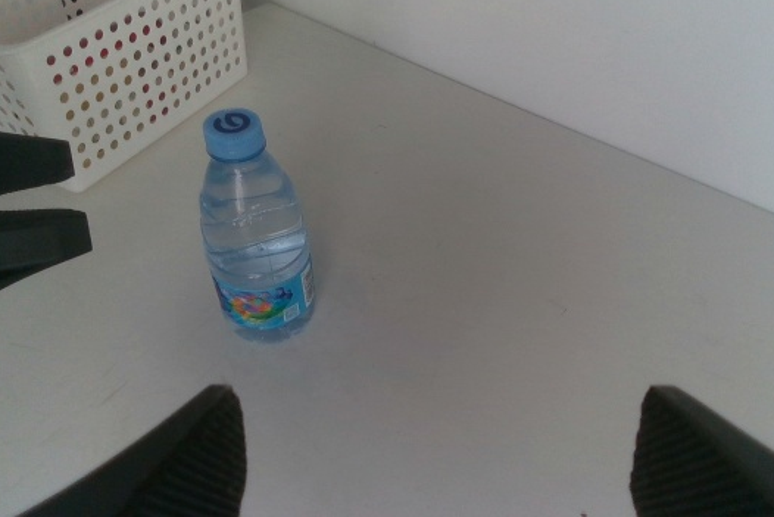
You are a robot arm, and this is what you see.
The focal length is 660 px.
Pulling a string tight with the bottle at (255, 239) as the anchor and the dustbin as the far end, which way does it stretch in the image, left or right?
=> left
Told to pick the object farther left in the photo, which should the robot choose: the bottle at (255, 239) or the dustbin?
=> the dustbin
